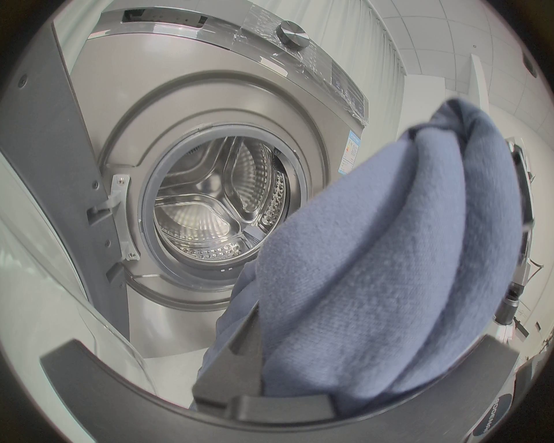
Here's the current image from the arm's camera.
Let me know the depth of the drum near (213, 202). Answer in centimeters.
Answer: 51.0
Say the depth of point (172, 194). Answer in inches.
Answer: 16.5
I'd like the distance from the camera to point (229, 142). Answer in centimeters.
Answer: 45.1
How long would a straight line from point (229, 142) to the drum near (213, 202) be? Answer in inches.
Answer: 8.4
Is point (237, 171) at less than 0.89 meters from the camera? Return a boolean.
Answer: true
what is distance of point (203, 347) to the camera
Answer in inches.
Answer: 14.1
